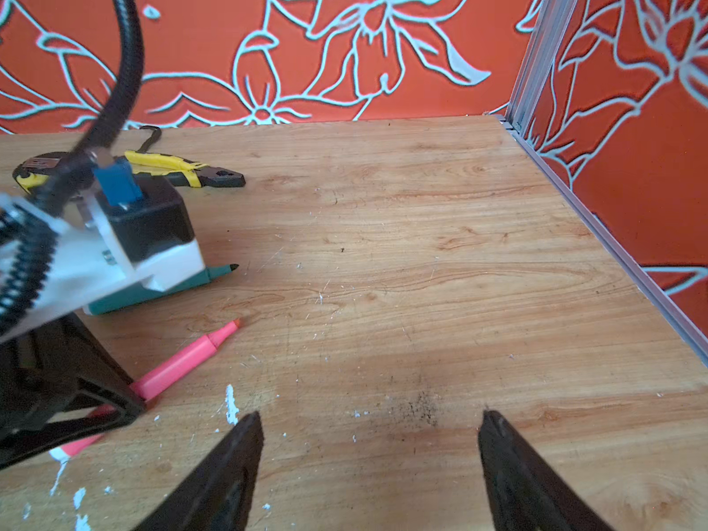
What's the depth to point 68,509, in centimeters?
19.1 cm
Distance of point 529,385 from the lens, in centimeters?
22.3 cm
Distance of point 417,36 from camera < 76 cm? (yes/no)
Yes
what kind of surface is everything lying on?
it's all on a wood-grain tabletop with some scuffs and paint marks.
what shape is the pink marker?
it's long and thin, narrowing to a tip at one end.
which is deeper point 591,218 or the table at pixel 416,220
Point 591,218
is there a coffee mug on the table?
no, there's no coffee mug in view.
